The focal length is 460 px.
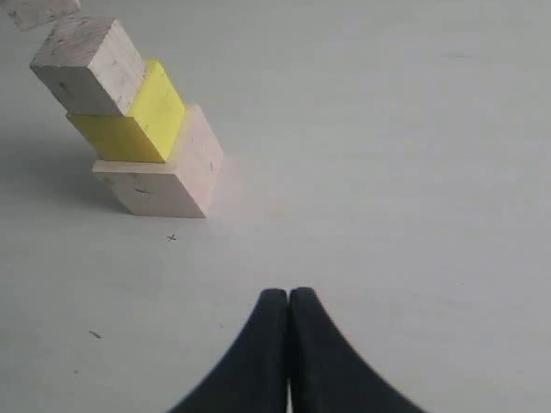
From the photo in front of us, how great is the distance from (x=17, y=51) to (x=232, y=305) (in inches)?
21.12

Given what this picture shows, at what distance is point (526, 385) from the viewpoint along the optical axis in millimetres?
322

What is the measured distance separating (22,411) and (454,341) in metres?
0.35

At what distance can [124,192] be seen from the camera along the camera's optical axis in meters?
0.43

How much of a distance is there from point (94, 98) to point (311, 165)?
0.21 metres

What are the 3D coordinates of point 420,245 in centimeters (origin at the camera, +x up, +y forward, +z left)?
(-3.3, 38.9, -12.2)

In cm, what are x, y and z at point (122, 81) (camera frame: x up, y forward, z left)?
(9.1, 33.5, 11.0)

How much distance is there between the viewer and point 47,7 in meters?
0.28

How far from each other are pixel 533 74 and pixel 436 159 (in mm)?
140

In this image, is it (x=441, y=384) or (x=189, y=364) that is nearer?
(x=441, y=384)

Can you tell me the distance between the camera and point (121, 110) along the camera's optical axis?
1.107 ft

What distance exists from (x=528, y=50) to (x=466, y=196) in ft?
0.63

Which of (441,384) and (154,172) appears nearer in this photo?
(441,384)

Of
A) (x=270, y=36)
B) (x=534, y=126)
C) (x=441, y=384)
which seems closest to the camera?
(x=441, y=384)

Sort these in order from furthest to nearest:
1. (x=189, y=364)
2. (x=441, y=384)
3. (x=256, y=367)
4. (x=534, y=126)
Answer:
1. (x=534, y=126)
2. (x=189, y=364)
3. (x=441, y=384)
4. (x=256, y=367)

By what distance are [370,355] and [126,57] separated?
287 mm

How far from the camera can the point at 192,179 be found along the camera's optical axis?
0.42 metres

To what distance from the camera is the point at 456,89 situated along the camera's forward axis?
1.527ft

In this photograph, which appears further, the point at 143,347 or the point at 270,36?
the point at 270,36

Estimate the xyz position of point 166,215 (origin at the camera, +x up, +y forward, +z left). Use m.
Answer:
(-0.009, 0.459, 0.108)

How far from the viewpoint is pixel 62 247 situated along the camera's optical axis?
47.2 cm

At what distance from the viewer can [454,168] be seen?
0.42 metres

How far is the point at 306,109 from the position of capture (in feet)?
1.63
